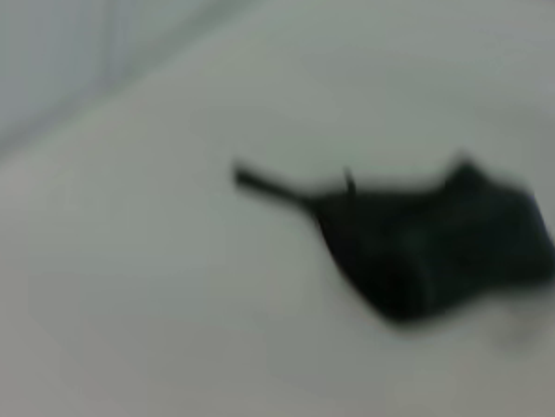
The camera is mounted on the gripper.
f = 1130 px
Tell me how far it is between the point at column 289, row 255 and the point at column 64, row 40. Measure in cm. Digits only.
17.8
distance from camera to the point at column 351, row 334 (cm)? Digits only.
51.9
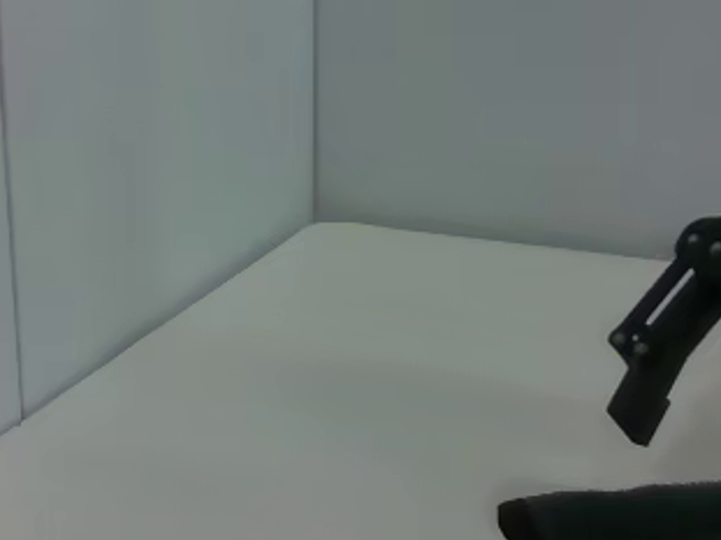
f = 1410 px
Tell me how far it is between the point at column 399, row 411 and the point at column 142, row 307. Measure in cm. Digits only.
17.4
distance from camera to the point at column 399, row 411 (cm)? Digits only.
73.2
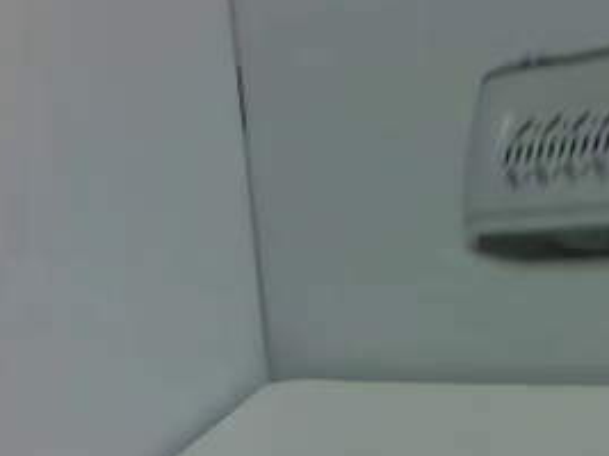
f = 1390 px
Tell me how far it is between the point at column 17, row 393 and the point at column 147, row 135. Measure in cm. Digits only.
19.8
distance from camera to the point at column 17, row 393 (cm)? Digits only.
70.7
